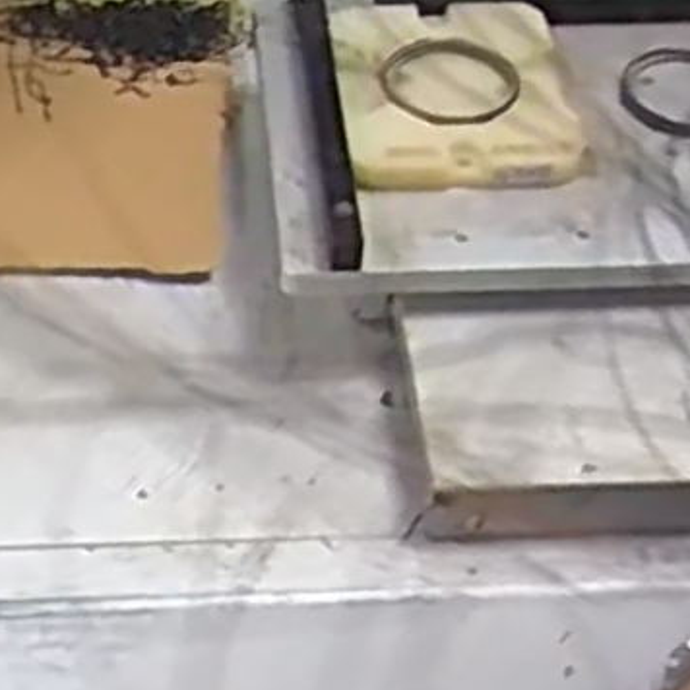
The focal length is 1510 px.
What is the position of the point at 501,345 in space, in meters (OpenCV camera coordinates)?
(0.048, 0.000, 0.470)

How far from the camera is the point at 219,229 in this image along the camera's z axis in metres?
0.54

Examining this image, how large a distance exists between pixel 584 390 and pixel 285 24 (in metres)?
0.18

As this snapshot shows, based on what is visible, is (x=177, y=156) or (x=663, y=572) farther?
(x=177, y=156)

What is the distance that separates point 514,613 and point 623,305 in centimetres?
10.6

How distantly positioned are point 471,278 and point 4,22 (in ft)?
0.81

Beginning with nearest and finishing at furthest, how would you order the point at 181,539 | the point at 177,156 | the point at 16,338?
the point at 181,539
the point at 16,338
the point at 177,156

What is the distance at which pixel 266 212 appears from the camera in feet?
1.66

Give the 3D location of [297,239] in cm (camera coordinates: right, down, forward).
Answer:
(-1.5, -3.3, 47.2)

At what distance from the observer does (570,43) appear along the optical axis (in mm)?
541

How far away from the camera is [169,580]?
0.44 metres

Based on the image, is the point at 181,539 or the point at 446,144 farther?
the point at 446,144

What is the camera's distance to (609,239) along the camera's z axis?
0.49 m

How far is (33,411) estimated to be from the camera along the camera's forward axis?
0.47 m

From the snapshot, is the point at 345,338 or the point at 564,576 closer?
the point at 564,576

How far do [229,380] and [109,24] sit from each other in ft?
0.59

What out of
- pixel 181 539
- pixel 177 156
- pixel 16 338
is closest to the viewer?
pixel 181 539

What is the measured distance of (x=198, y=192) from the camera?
1.837 ft

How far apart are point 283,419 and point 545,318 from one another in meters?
0.09

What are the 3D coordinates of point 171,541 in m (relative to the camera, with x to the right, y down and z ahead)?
(-0.052, 0.059, 0.446)

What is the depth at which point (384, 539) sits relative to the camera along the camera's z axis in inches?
17.74

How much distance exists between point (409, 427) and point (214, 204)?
0.14 metres

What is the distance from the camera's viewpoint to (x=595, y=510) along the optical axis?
0.45 metres
